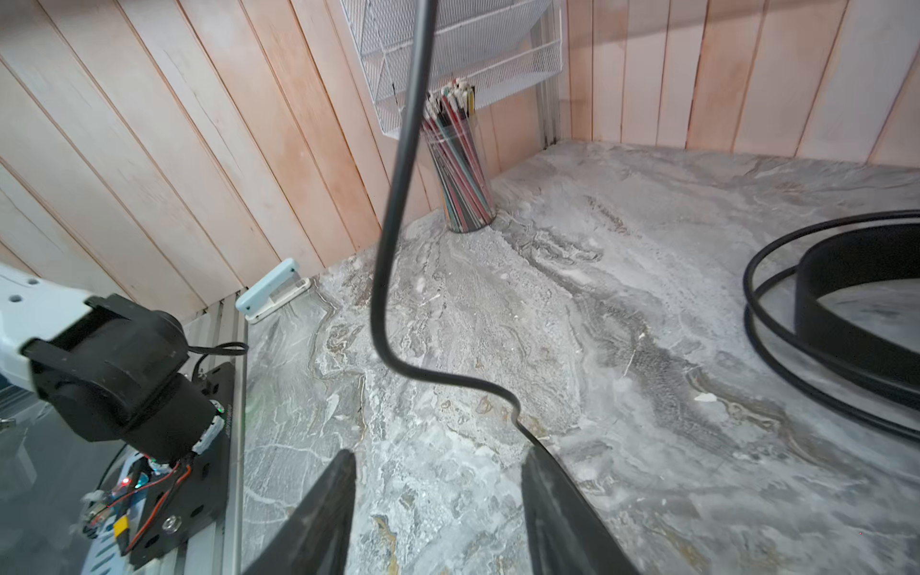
The pencil jar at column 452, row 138 is the target. How far do I shift sideways and vertically to align? -> right by 2.5 centimetres, up by 5.3 centimetres
How far in front of the tool tip does the pencil jar sit along the tool axis, ignoring sideways offset? -> 40.8 centimetres
